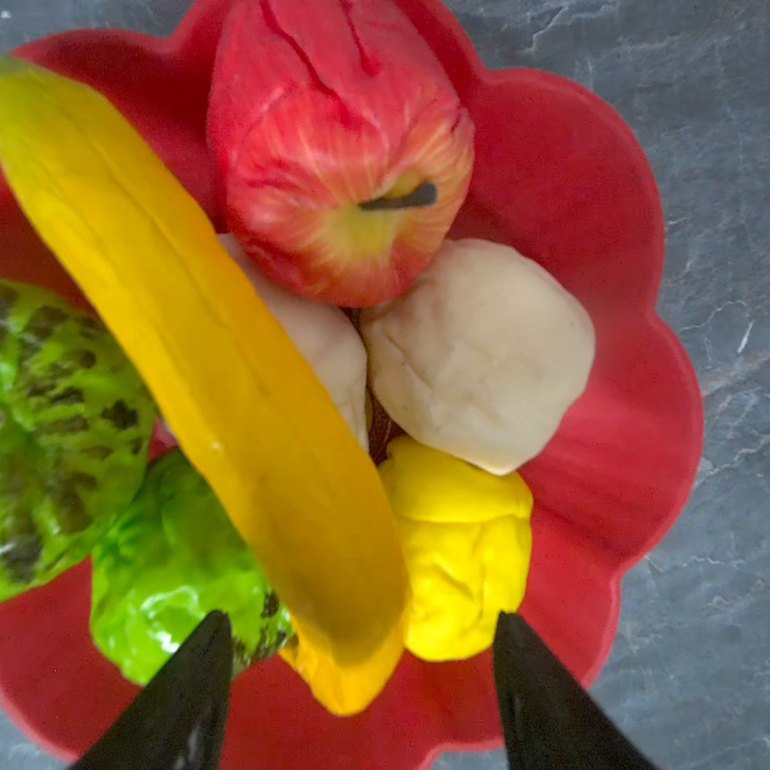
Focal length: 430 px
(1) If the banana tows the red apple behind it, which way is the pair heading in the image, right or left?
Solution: left
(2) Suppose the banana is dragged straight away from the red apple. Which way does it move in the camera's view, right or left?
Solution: left
